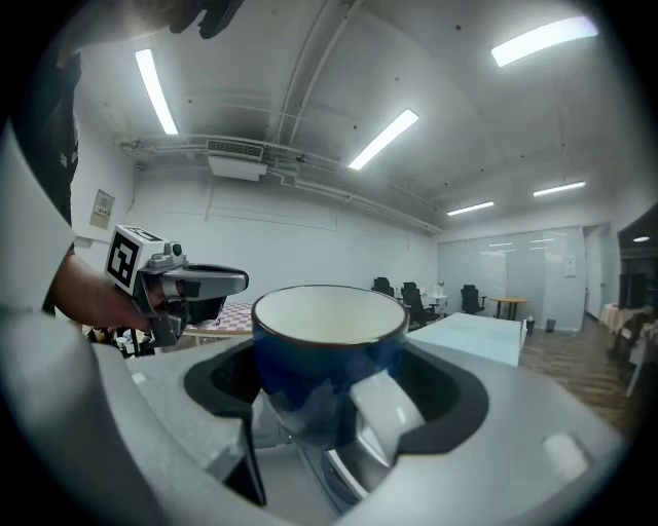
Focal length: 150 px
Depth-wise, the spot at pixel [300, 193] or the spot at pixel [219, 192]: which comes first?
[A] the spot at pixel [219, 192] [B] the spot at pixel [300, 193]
A
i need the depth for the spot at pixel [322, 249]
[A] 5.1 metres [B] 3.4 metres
B
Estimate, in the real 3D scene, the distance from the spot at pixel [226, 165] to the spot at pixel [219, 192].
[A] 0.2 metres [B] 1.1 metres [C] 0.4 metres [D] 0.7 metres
D
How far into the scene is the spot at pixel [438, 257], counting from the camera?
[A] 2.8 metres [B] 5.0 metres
B
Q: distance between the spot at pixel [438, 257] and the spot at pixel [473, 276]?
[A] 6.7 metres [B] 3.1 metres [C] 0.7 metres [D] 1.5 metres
D
